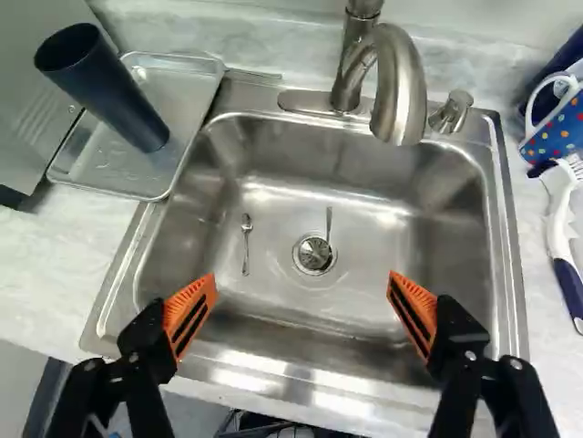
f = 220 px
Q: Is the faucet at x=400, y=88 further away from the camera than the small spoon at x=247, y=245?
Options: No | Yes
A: No
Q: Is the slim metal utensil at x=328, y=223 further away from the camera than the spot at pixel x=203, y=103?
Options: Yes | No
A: Yes
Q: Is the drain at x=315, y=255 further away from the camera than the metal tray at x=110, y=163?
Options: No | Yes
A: Yes
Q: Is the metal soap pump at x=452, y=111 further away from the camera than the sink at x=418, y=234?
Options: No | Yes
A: No
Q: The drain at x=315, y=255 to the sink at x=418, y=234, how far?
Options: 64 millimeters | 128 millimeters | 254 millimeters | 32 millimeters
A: 254 millimeters
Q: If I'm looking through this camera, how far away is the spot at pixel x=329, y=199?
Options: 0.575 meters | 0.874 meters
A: 0.575 meters
